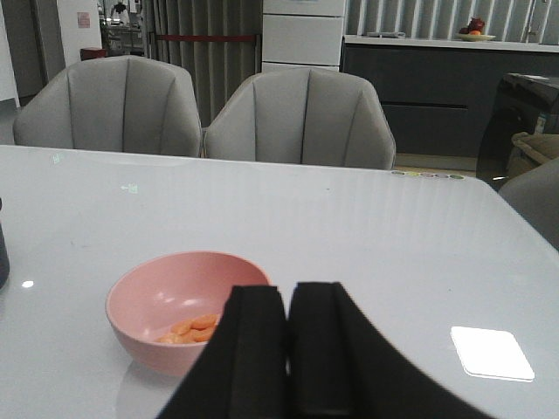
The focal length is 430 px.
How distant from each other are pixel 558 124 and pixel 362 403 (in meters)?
1.77

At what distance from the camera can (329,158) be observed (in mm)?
1138

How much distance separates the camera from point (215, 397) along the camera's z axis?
0.243ft

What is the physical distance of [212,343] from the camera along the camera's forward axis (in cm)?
9.0

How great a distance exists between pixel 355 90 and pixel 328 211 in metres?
0.55

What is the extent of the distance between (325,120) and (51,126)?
71.7 cm

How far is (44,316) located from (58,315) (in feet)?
0.04

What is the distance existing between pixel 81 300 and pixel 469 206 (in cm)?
59.2

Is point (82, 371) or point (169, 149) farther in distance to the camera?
point (169, 149)

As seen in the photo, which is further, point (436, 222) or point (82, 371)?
point (436, 222)

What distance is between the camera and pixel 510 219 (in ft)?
2.21

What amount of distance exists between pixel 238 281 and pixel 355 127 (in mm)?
770

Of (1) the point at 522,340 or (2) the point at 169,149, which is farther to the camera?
(2) the point at 169,149

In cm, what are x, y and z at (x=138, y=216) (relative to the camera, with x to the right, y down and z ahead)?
(-20.4, 2.4, 63.5)

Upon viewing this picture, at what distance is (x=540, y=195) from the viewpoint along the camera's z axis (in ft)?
2.41

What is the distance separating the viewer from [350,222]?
0.64 m

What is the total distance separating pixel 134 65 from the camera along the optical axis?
119.6cm

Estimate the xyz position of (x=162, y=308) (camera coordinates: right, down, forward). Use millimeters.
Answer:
(-105, 100, 396)

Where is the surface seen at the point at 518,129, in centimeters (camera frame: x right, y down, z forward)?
(97.0, -28.1, 174.6)

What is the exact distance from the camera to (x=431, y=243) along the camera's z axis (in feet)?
1.93

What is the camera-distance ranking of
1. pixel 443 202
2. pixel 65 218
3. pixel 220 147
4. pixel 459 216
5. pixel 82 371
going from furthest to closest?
pixel 220 147 → pixel 443 202 → pixel 459 216 → pixel 65 218 → pixel 82 371

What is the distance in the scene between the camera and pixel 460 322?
0.43 m

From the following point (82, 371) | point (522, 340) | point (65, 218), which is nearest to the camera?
point (82, 371)
